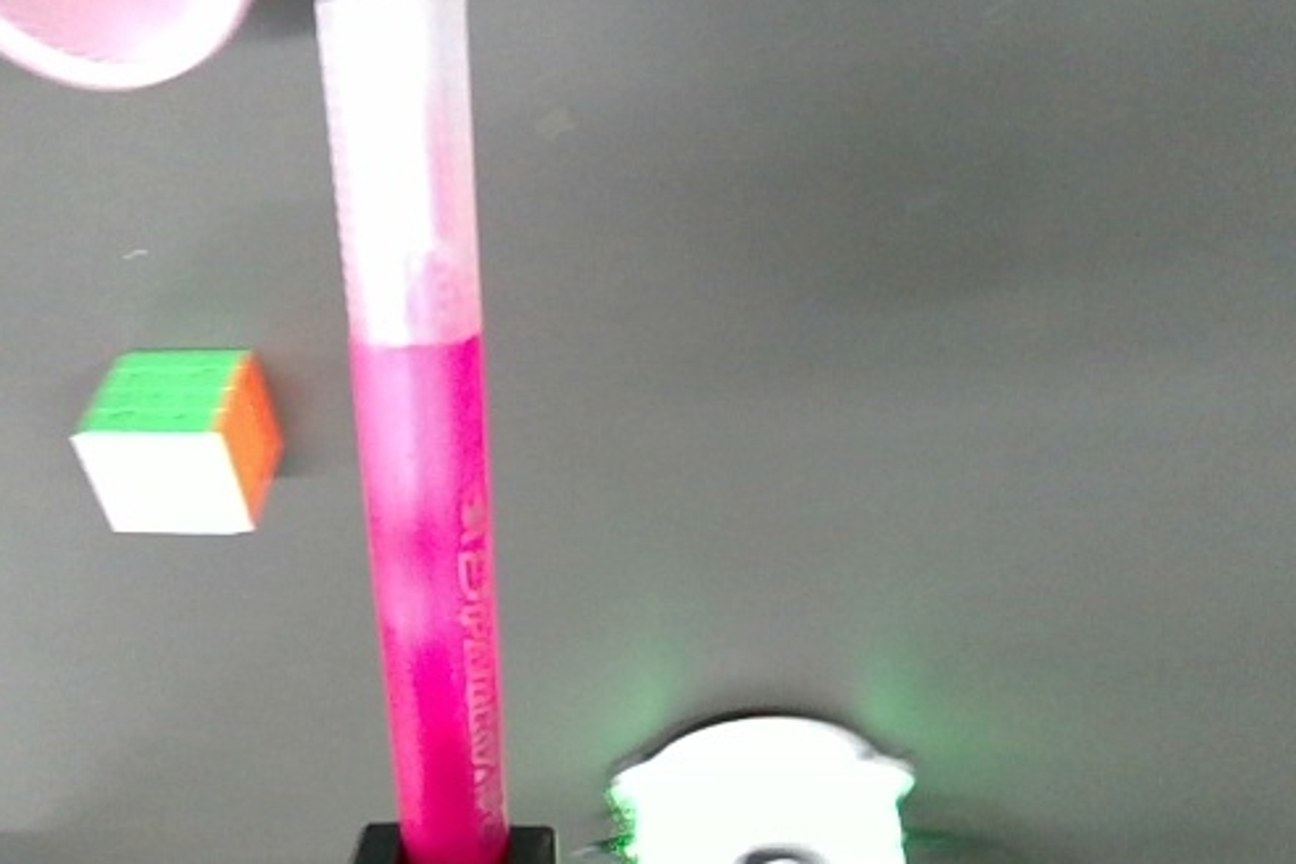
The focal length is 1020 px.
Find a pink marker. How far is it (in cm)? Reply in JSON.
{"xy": [396, 56], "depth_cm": 10.8}
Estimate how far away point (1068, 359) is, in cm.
43.9
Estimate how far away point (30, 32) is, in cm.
27.7
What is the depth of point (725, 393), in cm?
46.6
